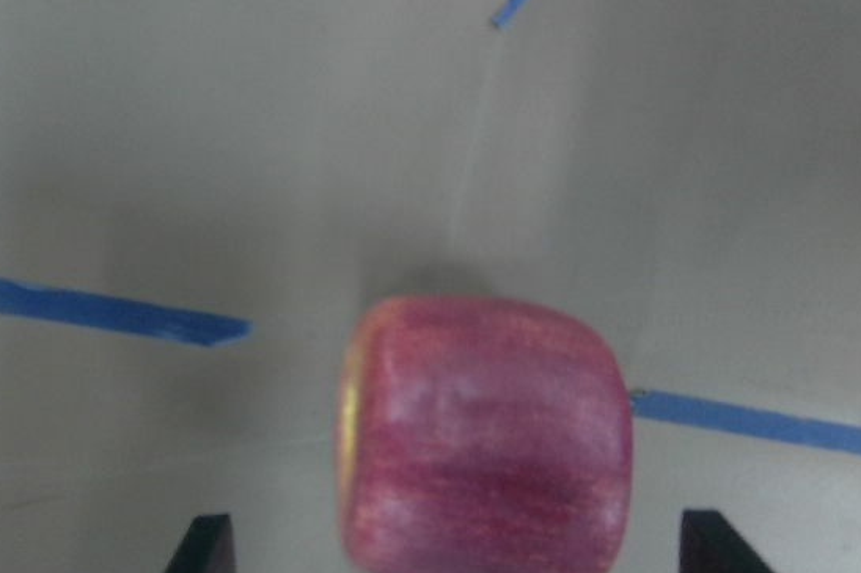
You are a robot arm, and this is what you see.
**Question:** How far away is the apple @ [483, 427] from the hand's fingertips?
**Answer:** 0.9 inches.

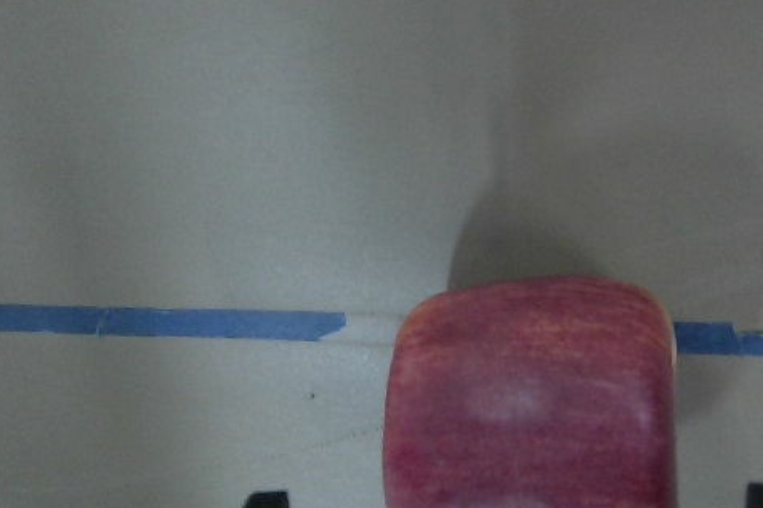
**Question:** How far away is the apple @ [531, 444] from the hand's fingertips?
**Answer:** 0.8 inches.

